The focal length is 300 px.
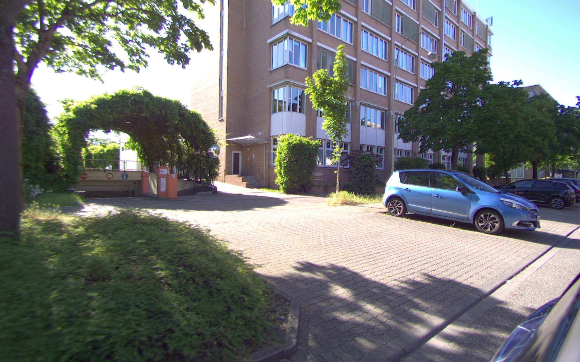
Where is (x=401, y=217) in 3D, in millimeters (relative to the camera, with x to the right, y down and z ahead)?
(3568, 1183, 9308)

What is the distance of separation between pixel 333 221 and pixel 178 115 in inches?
494

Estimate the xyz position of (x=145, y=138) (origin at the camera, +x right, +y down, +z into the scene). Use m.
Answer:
(-12.30, -3.25, 26.18)

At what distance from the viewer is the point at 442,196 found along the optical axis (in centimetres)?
894

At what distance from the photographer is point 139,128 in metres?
24.5

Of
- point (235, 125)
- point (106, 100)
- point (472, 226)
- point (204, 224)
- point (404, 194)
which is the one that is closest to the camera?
point (204, 224)

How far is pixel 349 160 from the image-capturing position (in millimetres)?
22762

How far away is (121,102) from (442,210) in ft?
47.3

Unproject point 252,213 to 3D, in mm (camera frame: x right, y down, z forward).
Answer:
(-984, 1002, 8789)

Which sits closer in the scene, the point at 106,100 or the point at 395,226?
the point at 395,226

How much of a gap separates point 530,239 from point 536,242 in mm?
197

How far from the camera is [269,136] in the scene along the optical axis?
75.5 feet

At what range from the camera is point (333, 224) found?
7544 mm

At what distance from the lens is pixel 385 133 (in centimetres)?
2965

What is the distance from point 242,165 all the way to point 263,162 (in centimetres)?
320

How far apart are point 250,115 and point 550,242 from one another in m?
21.0

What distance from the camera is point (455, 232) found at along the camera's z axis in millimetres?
7543

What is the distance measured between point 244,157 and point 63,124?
1322cm

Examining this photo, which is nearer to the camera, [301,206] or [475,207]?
[475,207]

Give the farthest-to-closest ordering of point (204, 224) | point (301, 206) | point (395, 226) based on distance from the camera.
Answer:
point (301, 206) > point (395, 226) > point (204, 224)

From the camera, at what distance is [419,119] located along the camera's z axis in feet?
64.4

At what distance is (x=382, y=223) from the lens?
8.04 meters

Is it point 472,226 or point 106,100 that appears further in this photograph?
point 106,100
